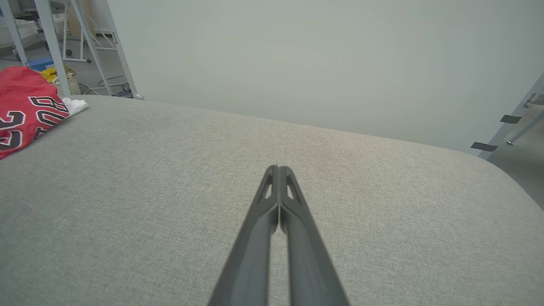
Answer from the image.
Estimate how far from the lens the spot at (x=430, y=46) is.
Around 47.5 centimeters.
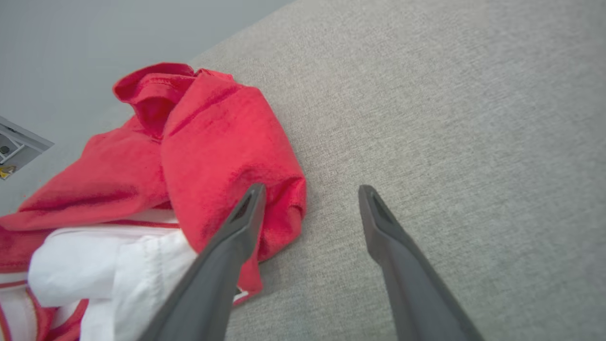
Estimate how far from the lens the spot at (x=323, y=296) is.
Around 11.8 centimeters.
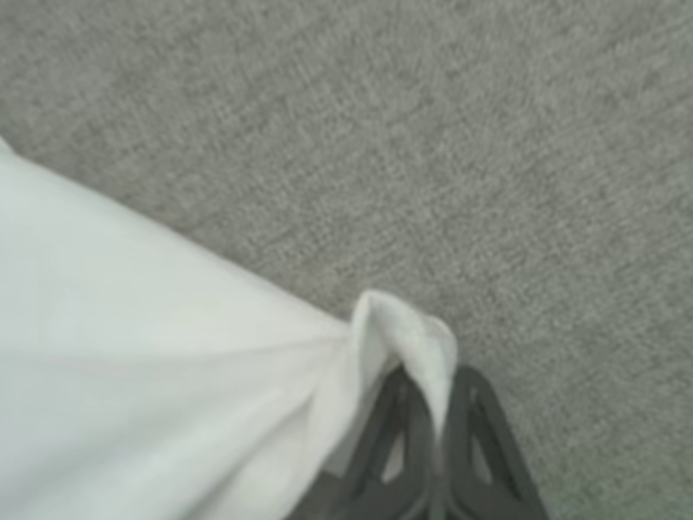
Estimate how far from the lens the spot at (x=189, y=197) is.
Around 13.4 centimeters.
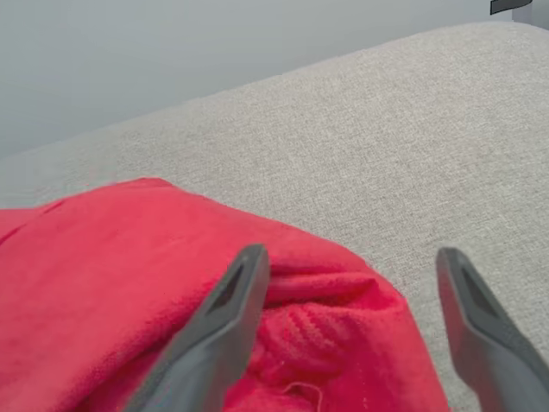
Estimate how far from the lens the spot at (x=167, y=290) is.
Around 13.3 centimeters.
